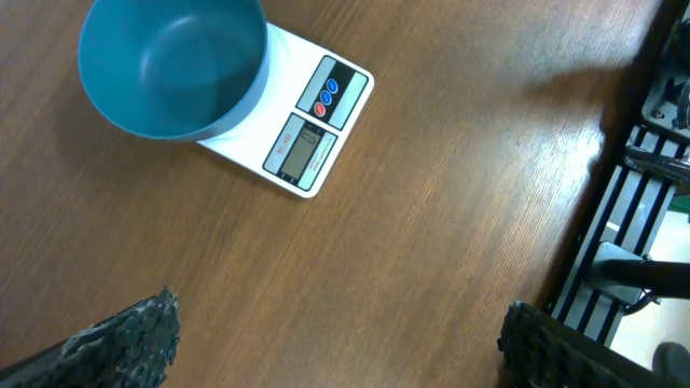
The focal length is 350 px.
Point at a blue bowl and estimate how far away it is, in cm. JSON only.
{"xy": [174, 60], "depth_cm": 36.3}
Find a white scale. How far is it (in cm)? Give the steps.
Location: (286, 141)
Edges: (256, 172), (322, 48)
Span in the image = √((322 − 256)² + (172 − 48)²) = 140 px
Actual span ≈ 15.1 cm
Depth = focal length × actual span / span in the image = 350 × 15.1 / 140 = 37.8 cm
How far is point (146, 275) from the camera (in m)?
0.374
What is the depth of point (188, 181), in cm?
38.7
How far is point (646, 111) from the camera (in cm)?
35.1
